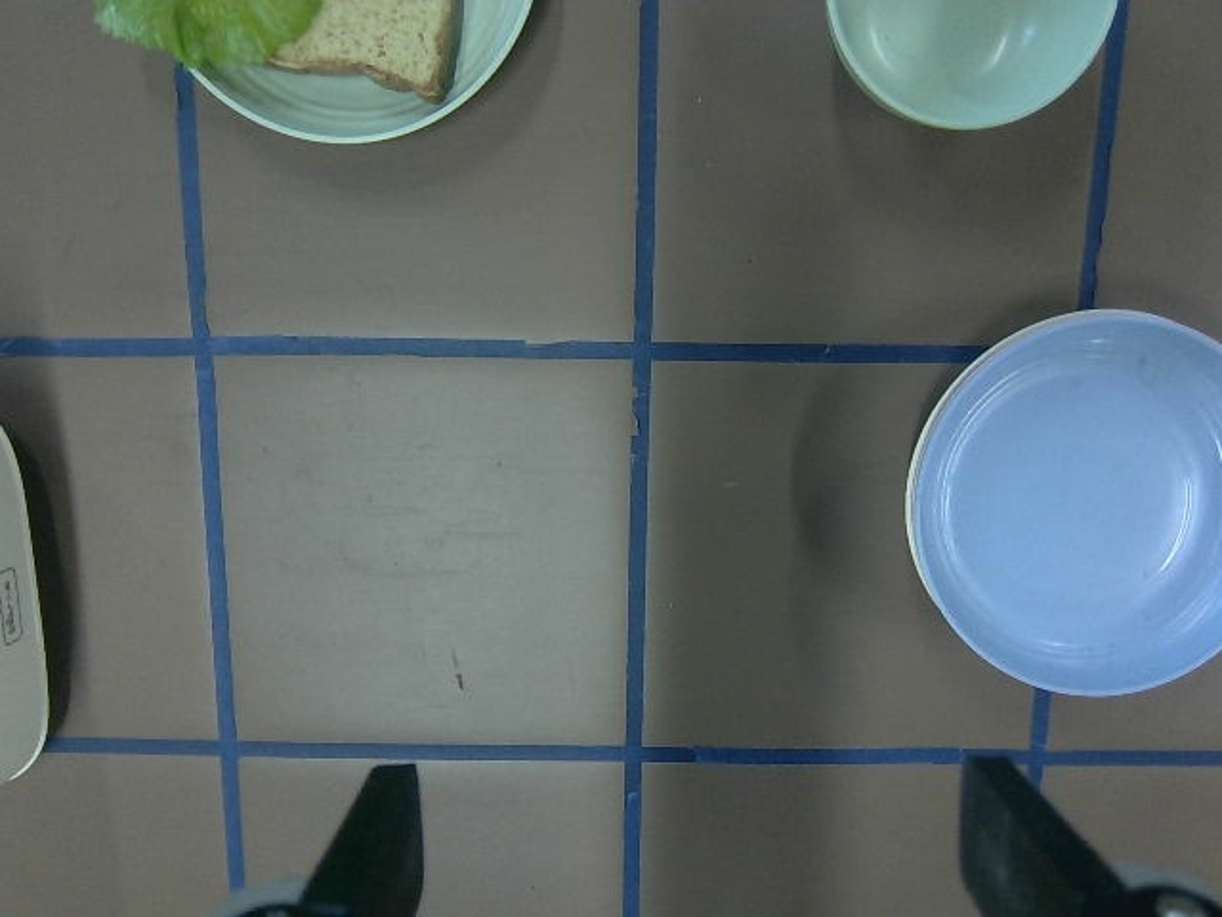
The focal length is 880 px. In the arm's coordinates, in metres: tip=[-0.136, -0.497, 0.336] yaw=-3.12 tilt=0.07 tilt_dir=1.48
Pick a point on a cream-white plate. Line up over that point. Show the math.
Cream-white plate: at (325, 109)
Going straight down, the gripper lands at: (642, 458)
Gap right in the image ≈ -0.165 m
Gap up in the image ≈ 0.188 m
Image right, in the arm's axes = (cos(yaw), sin(yaw)) = (cos(-3.12), sin(-3.12)) = (-1.000, -0.022)
Image up, in the arm's axes = (-sin(yaw), cos(yaw)) = (0.022, -1.000)
Move = gap right × image right + gap up × image up = -0.165 × (-1.000, -0.022) + 0.188 × (0.022, -1.000) = (0.169, -0.184) m
Goal = tip + move = (-0.136, -0.497) + (0.169, -0.184) = (0.033, -0.681) m
Length of the move = √(0.169² + (-0.184)²) = 0.250 m
Lined up before moving (within 0.02 m)? 0.250 ≥ 0.02, so no
